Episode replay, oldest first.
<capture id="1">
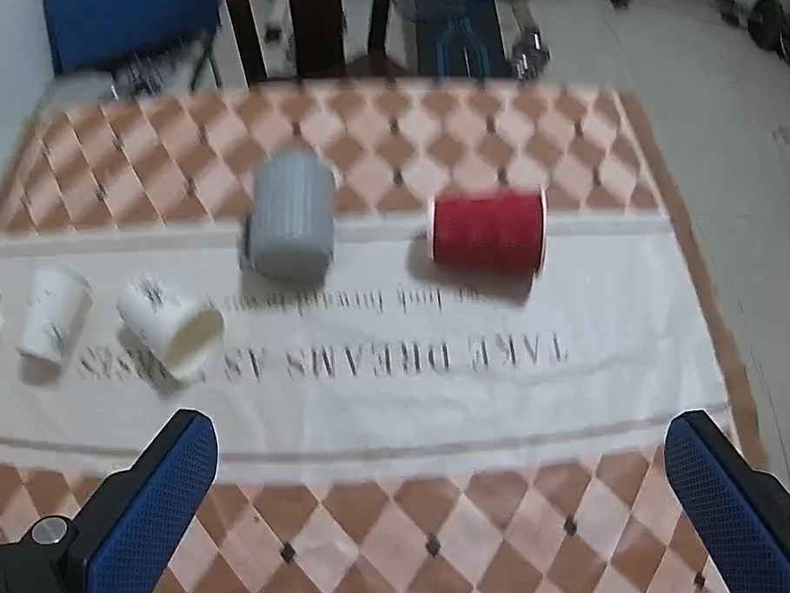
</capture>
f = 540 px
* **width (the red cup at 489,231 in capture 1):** 105 mm.
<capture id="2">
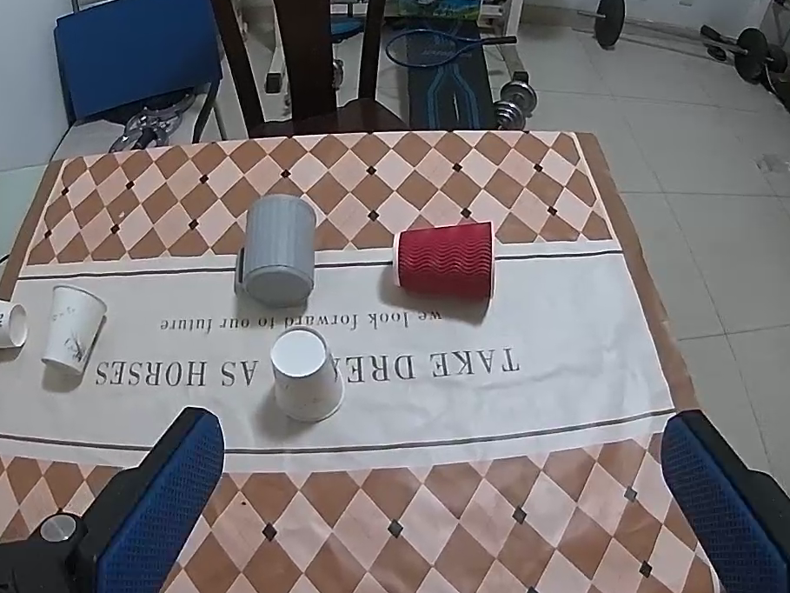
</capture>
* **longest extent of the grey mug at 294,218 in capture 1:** 129 mm.
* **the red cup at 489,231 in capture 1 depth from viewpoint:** 478 mm.
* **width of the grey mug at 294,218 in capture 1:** 78 mm.
